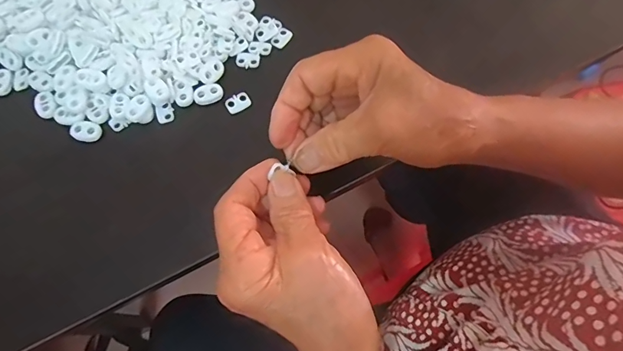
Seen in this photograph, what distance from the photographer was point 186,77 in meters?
0.323

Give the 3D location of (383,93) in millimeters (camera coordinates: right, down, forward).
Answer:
(38, -43, 220)

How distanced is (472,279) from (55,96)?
36.1cm

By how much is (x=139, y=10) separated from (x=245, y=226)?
218 mm

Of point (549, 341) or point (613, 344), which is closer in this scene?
point (613, 344)

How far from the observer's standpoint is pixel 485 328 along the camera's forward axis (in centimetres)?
28.2

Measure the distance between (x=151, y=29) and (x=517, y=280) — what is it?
0.334 meters

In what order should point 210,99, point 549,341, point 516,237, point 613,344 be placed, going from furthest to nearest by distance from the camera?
point 516,237 → point 210,99 → point 549,341 → point 613,344

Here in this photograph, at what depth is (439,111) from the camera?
0.218 m

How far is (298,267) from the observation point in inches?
8.02

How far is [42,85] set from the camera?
324 mm

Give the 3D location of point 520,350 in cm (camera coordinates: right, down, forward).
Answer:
(11.7, 9.8, 23.3)

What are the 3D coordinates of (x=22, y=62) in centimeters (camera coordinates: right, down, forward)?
(-23.2, -9.1, 33.2)

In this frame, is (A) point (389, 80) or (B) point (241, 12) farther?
(B) point (241, 12)

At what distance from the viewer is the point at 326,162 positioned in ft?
0.791

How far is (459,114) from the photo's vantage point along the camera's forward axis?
22.0 cm

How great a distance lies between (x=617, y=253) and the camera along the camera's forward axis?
0.227 m

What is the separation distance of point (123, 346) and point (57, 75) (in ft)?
2.650

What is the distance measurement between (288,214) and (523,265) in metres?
0.212

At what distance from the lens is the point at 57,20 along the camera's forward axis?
330 mm

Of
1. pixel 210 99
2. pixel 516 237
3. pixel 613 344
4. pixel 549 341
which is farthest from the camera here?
pixel 516 237

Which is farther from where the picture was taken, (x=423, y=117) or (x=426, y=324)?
(x=426, y=324)

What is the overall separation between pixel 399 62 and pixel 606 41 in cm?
82.6
